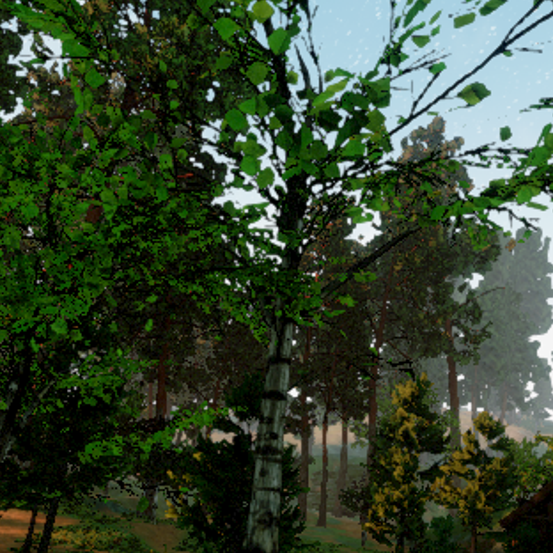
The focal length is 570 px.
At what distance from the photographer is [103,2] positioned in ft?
141

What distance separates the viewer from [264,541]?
24.1 feet

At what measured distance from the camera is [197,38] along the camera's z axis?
1637 inches

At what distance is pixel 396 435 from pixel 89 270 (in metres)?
33.6

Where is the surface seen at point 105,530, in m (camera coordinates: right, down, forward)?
(-8.63, 12.87, 27.22)

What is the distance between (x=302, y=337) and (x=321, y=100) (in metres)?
59.2

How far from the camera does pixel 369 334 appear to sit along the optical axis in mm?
66515

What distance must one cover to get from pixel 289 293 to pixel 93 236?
11.7 ft

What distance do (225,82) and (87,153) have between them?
1496 inches

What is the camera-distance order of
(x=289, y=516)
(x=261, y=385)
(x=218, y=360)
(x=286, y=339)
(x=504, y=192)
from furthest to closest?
(x=218, y=360) → (x=261, y=385) → (x=289, y=516) → (x=286, y=339) → (x=504, y=192)

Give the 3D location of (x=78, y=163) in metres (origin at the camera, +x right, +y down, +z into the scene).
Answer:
(-2.53, -1.39, 7.44)

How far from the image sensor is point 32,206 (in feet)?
13.8

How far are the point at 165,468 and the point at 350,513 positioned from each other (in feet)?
156

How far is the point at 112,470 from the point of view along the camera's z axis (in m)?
19.0

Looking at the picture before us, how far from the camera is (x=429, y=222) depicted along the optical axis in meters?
7.91

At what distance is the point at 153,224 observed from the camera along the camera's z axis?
22.7 feet

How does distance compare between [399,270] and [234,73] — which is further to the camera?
[399,270]

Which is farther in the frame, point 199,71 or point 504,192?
point 199,71

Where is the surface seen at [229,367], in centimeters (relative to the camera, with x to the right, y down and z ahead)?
(-470, 929, 5562)

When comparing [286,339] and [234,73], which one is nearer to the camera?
[286,339]

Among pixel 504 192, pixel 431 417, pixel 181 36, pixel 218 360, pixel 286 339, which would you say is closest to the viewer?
pixel 504 192

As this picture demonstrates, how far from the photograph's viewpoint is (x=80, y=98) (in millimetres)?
8193

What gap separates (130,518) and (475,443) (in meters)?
20.4
